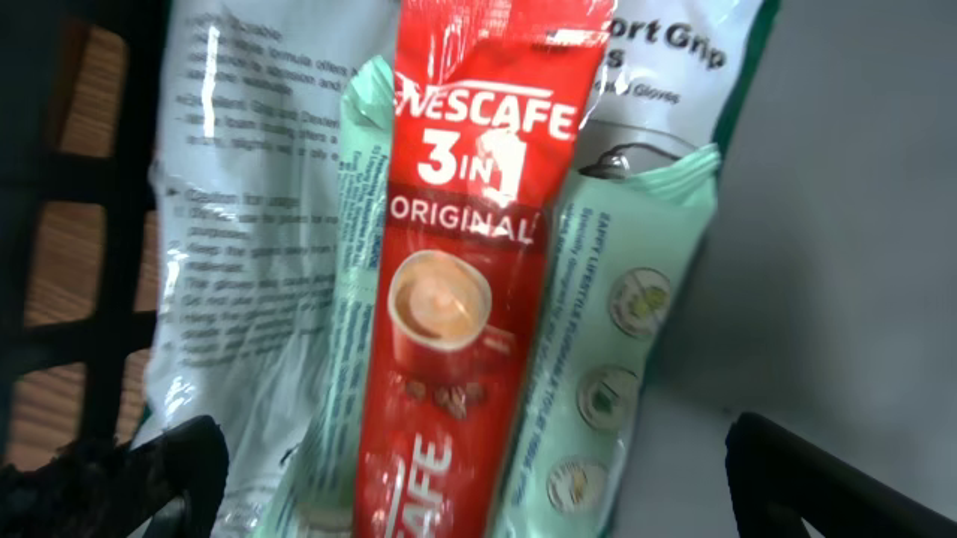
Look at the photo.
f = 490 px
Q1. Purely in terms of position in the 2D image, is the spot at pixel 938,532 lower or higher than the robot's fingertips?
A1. lower

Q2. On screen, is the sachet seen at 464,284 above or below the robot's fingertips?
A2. above

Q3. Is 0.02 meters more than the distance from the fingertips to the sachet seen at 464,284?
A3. no

